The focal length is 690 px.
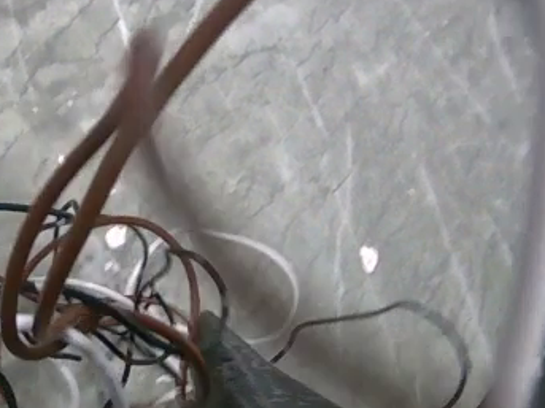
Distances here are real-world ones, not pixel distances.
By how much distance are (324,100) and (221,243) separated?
8.7cm

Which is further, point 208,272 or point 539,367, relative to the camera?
point 539,367

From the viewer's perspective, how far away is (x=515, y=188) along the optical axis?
1.151 ft

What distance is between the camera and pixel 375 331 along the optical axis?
0.266 meters

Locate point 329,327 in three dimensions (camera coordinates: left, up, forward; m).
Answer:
(-0.019, -0.044, 0.253)

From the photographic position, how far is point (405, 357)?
0.889ft

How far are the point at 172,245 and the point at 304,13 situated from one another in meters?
0.132

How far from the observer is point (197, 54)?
25.1cm

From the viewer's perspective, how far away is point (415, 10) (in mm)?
351

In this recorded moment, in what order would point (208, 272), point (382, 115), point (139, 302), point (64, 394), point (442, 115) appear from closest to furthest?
point (64, 394), point (139, 302), point (208, 272), point (382, 115), point (442, 115)

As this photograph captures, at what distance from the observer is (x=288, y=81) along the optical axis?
0.282 meters

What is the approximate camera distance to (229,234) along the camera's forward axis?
0.785ft

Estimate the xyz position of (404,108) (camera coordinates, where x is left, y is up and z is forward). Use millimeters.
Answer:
(-54, 41, 320)

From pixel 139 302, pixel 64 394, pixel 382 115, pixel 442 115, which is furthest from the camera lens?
pixel 442 115

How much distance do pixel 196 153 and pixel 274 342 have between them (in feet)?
0.230

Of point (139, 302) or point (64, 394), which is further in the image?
point (139, 302)

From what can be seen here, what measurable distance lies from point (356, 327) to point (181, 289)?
2.90 inches

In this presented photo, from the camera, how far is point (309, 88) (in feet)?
0.946

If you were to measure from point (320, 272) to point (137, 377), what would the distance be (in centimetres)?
8.6

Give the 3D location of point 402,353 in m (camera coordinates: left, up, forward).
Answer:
(-0.047, -0.056, 0.271)

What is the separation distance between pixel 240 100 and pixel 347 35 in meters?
0.074

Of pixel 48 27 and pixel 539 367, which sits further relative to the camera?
pixel 539 367

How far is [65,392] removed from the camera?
0.184 m
